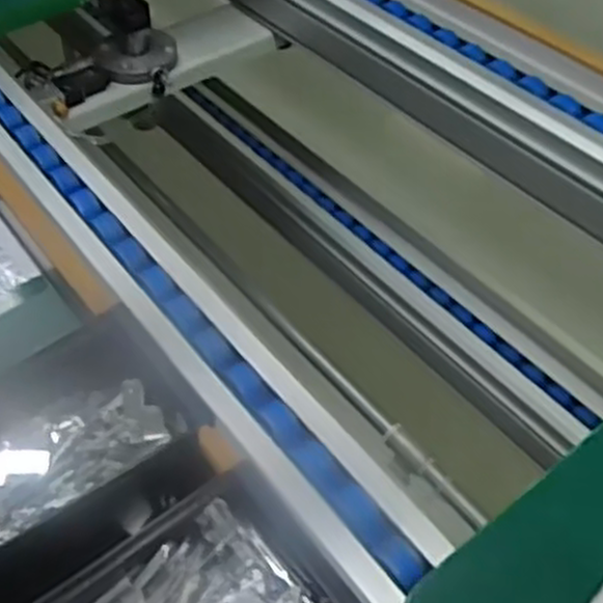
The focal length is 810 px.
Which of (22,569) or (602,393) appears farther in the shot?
(602,393)

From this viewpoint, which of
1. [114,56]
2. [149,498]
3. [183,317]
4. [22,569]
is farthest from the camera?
[114,56]

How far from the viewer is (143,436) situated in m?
0.487

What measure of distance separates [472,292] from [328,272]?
0.216 meters

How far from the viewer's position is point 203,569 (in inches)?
17.01

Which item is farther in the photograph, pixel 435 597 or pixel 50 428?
pixel 50 428

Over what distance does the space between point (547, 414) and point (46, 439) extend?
641 millimetres

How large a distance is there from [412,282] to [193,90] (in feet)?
1.635

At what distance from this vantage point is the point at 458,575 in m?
0.450

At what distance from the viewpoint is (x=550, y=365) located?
1.021m

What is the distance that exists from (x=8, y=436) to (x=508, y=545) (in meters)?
0.296

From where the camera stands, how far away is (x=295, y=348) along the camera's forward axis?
1.093 m

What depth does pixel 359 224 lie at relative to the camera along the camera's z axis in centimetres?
114.8

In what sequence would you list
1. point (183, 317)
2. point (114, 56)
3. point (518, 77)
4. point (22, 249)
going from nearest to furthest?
point (183, 317) < point (22, 249) < point (518, 77) < point (114, 56)

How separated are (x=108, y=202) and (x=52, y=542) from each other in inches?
12.16

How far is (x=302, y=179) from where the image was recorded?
1250mm

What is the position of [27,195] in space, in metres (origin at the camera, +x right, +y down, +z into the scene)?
(-0.228, -0.088, 0.656)

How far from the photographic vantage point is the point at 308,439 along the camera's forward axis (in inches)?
20.77

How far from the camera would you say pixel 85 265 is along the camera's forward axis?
0.617m

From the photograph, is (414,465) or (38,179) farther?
(414,465)

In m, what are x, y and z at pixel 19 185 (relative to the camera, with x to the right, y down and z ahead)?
(-0.238, -0.097, 0.662)

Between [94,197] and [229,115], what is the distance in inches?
25.93

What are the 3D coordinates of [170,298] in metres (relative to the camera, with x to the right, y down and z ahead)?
(-0.097, -0.003, 0.595)
